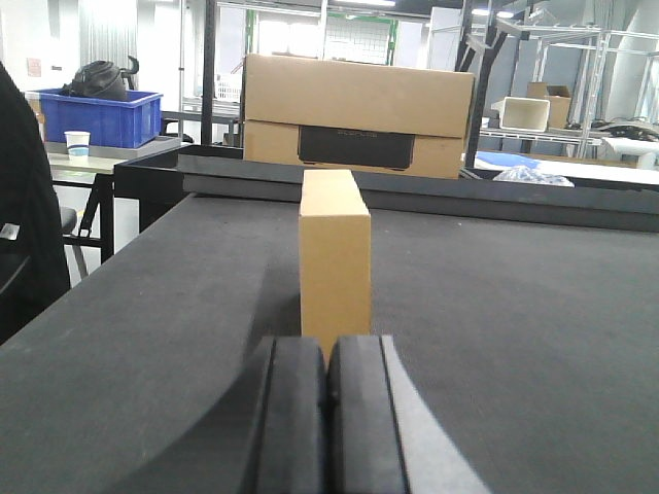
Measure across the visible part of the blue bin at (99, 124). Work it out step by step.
True span ≈ 15.1 cm
Edge pixels: (99, 146), (100, 99)
Apparent span = √((100 − 99)² + (146 − 99)²) = 47 px
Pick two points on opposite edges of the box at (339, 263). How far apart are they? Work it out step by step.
True span ≈ 5.0 cm
Edge pixels: (300, 264), (370, 263)
Apparent span = √((370 − 300)² + (264 − 263)²) = 70 px
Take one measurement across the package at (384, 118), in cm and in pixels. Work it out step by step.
True span ≈ 46.2 cm
Edge pixels: (242, 106), (466, 126)
Apparent span = √((466 − 242)² + (126 − 106)²) = 225 px
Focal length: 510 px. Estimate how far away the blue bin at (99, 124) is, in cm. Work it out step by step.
Distance from the camera = focal length × true span ÷ apparent span = 510 × 15.1 ÷ 47 = 163.9 cm
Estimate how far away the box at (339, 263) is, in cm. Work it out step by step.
Distance from the camera = focal length × true span ÷ apparent span = 510 × 5.0 ÷ 70 = 36.4 cm
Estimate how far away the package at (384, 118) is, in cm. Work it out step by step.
Distance from the camera = focal length × true span ÷ apparent span = 510 × 46.2 ÷ 225 = 104.7 cm
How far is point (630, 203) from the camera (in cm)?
104.8
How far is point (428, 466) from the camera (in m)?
0.08
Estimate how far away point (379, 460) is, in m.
0.08
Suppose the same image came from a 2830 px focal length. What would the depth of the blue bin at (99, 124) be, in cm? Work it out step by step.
Distance from the camera = focal length × true span ÷ apparent span = 2830 × 15.1 ÷ 47 = 909.2 cm
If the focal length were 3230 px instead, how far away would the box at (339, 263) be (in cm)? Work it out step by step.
Distance from the camera = focal length × true span ÷ apparent span = 3230 × 5.0 ÷ 70 = 230.7 cm
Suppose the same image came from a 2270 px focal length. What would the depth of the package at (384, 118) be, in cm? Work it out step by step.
Distance from the camera = focal length × true span ÷ apparent span = 2270 × 46.2 ÷ 225 = 466.1 cm
